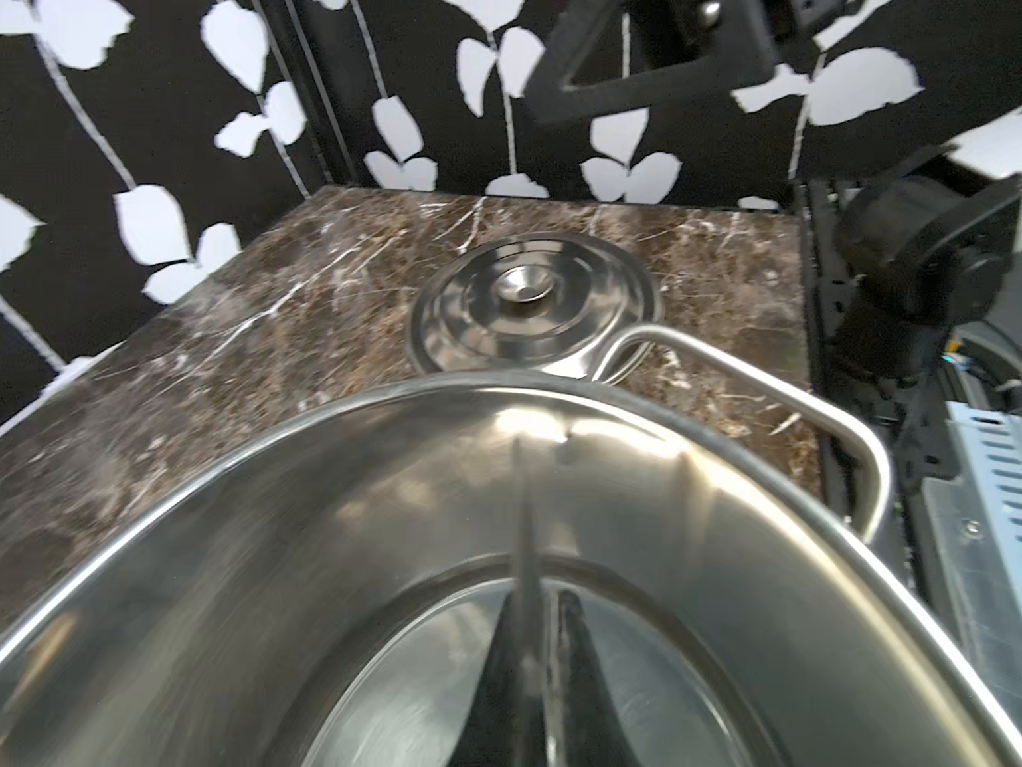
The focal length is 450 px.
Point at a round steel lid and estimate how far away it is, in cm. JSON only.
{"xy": [534, 298], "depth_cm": 43.4}
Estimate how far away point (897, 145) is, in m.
0.532
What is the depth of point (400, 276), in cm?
53.6
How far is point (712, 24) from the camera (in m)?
0.133
